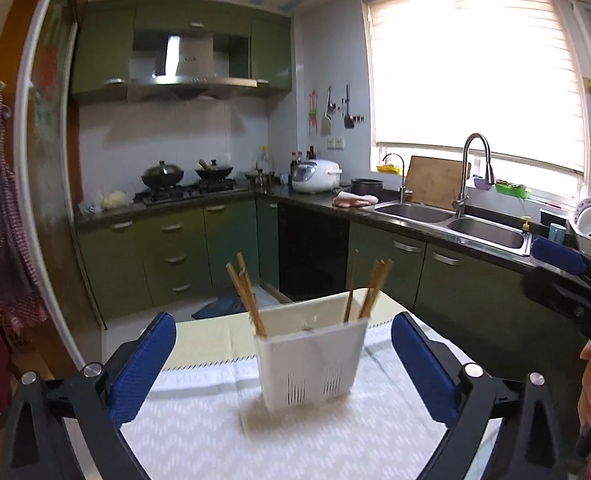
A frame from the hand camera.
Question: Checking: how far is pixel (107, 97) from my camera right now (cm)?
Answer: 135.2 centimetres

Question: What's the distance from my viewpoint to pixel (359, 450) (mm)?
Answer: 259 millimetres

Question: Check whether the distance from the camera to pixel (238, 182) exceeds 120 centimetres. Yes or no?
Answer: Yes

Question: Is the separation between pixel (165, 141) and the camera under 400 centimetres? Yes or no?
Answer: Yes

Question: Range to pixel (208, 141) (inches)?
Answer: 81.9 inches

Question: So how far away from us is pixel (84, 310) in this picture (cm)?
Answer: 110.5 centimetres

